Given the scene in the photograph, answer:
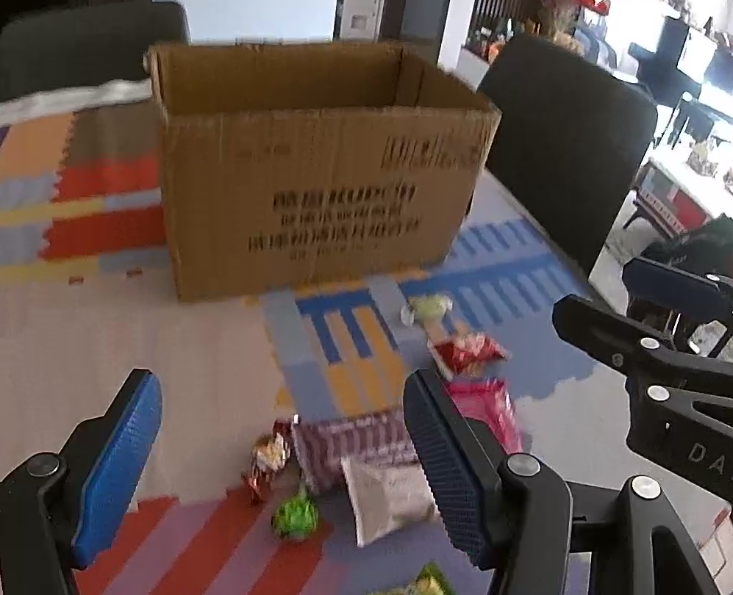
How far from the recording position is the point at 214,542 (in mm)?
211

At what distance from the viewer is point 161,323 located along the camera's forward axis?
11.76 inches

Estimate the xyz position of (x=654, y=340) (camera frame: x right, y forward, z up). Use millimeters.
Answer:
(94, 124, -15)

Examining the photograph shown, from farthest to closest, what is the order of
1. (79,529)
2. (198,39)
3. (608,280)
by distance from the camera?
(608,280)
(198,39)
(79,529)

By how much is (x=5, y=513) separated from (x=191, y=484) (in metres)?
0.194

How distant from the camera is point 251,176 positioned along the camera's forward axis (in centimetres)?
25.2

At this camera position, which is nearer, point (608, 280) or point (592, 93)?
point (592, 93)

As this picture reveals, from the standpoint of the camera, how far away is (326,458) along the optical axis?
25.0 centimetres

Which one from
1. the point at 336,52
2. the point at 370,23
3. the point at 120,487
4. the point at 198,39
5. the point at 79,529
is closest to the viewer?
the point at 79,529

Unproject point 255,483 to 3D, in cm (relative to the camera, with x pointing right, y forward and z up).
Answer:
(-5.7, 23.0, -10.4)

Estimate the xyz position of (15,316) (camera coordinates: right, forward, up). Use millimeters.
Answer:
(-261, 267, -20)

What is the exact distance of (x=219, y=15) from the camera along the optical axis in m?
1.138

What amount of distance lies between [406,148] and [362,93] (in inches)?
5.81

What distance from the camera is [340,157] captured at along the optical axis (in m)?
0.266

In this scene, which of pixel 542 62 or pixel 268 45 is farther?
pixel 542 62

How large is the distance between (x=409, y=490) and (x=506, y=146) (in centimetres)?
76.1

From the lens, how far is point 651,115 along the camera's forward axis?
2.019 feet

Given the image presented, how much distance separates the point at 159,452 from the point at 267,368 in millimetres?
92

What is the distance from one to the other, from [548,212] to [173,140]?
73.7 cm

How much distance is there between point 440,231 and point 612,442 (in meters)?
0.222

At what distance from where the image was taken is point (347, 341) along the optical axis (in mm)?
325

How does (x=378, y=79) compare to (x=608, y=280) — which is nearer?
(x=378, y=79)

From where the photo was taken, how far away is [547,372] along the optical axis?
34.0 centimetres
